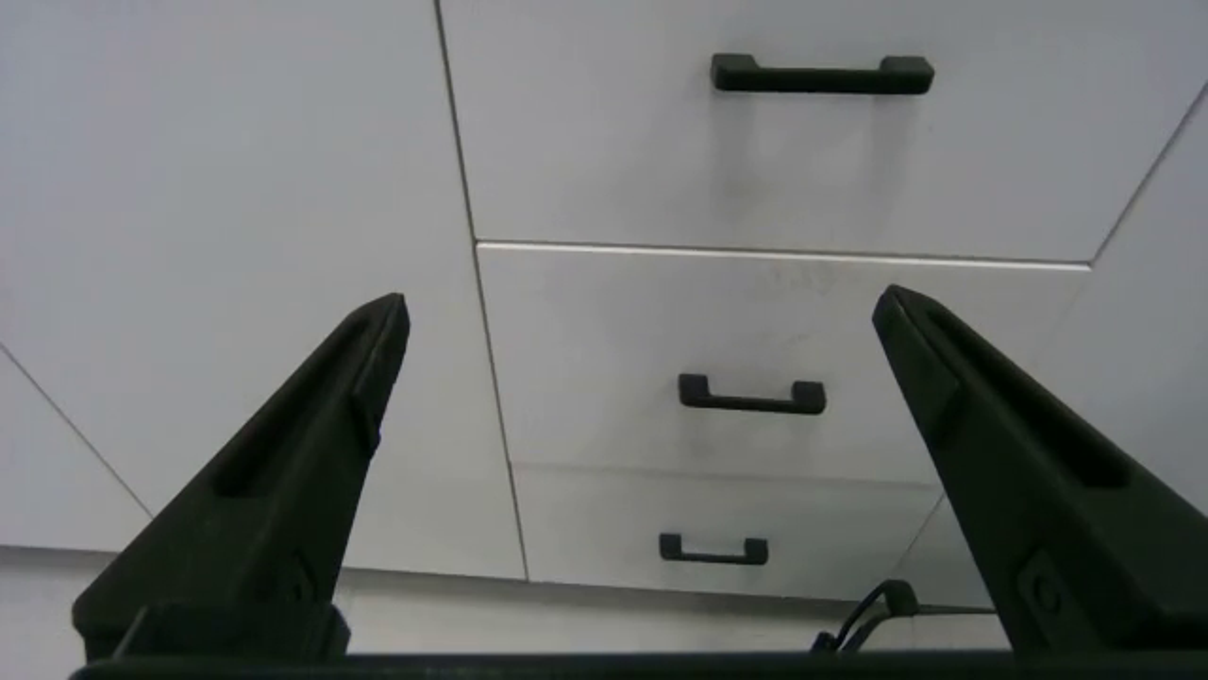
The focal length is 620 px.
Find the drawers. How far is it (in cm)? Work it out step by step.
Position in the image: (565, 153)
Edges: (463, 132), (1173, 132)
Apparent span = 1173 - 463 = 710 px
Physical span: about 36.7 cm
Distance from the camera = focal length * physical span / apparent span = 620 * 36.7 / 710 = 32.0 cm
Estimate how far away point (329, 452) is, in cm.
9.2
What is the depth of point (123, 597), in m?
0.07
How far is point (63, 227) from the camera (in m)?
0.38
